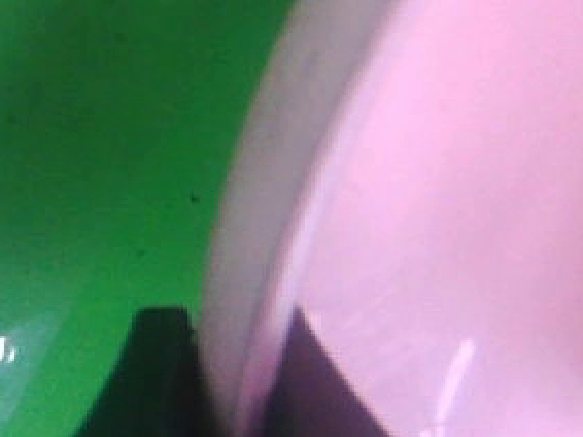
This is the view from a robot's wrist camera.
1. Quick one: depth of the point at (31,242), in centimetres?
19.4 cm
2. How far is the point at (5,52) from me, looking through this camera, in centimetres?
18.0 cm
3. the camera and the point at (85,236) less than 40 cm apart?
yep
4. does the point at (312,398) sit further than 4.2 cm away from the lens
yep
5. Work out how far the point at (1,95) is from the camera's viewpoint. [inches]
7.2 in
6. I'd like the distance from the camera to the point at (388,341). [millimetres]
126 mm
